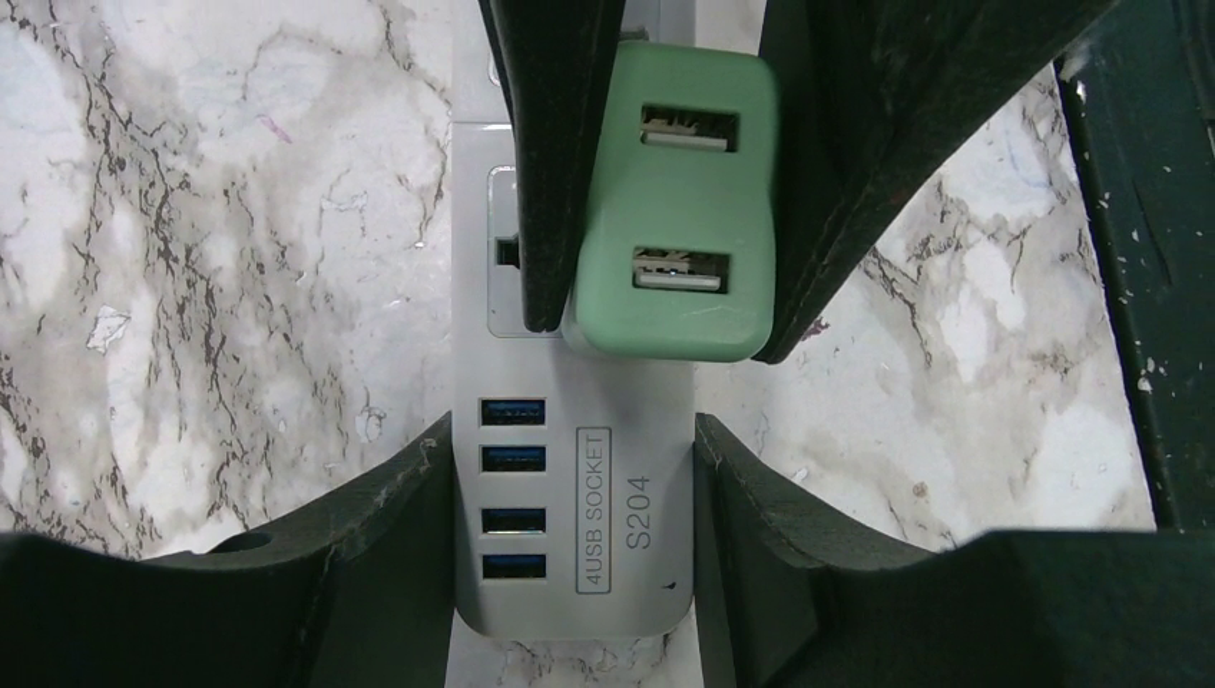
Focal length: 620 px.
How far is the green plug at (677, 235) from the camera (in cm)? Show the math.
Physical span ≈ 3.9 cm
Edge pixels: (663, 358), (699, 49)
Apparent span = √((699 − 663)² + (358 − 49)²) = 311 px
Distance from the camera = focal length × physical span / apparent span = 620 × 3.9 / 311 = 7.8 cm
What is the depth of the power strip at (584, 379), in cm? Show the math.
Physical span ≈ 4.7 cm
Edge pixels: (455, 381), (690, 379)
Apparent span = √((690 − 455)² + (381 − 379)²) = 235 px
Distance from the camera = focal length × physical span / apparent span = 620 × 4.7 / 235 = 12.4 cm
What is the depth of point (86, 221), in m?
0.156
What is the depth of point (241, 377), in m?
0.156
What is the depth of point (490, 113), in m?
0.124
